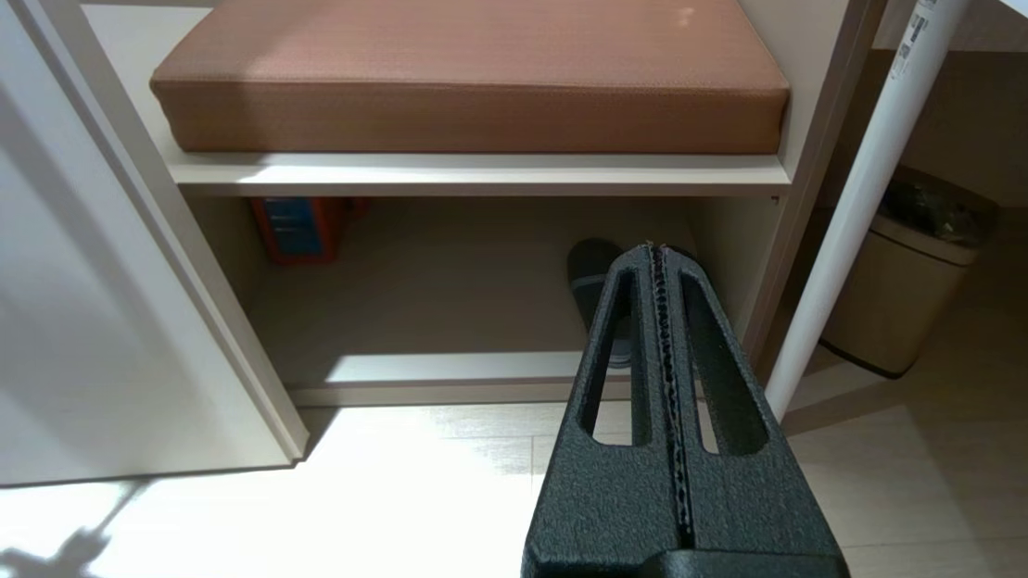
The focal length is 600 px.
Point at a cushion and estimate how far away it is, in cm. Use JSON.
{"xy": [352, 56], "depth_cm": 64.8}
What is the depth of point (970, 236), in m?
0.816
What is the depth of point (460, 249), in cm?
109.3
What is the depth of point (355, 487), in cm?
84.4
